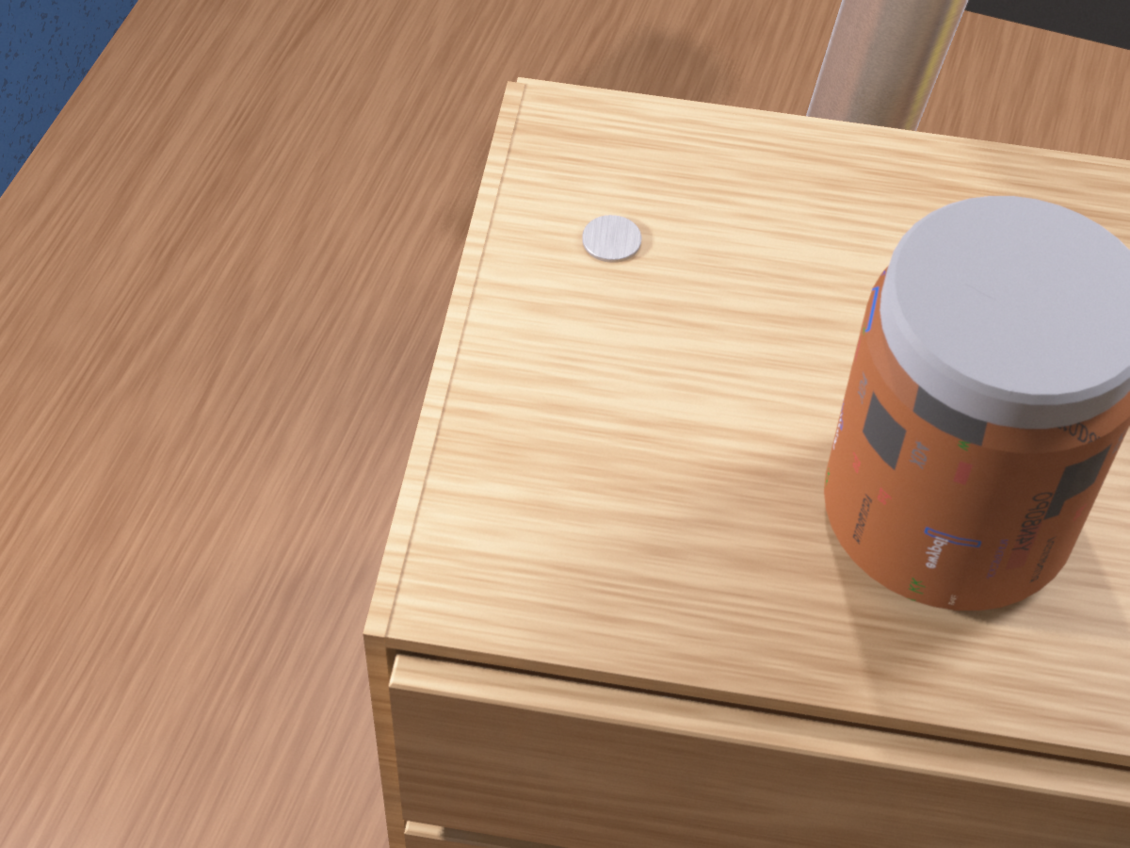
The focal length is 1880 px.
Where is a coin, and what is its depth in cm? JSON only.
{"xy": [611, 238], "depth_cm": 68.2}
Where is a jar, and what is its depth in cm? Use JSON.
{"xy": [983, 402], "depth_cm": 51.2}
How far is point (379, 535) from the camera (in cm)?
101.3
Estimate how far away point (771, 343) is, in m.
0.658
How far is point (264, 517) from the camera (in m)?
1.017
